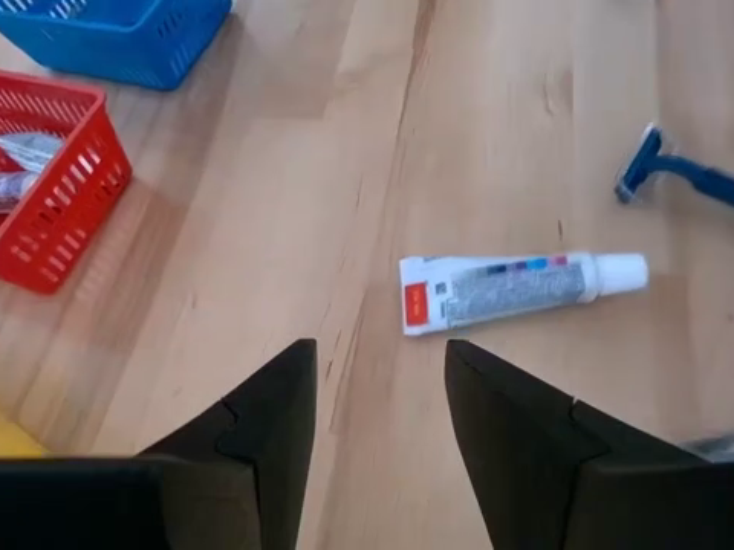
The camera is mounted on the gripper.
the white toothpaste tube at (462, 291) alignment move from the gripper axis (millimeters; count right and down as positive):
(43, 23)
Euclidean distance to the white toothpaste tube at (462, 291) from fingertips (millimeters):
116
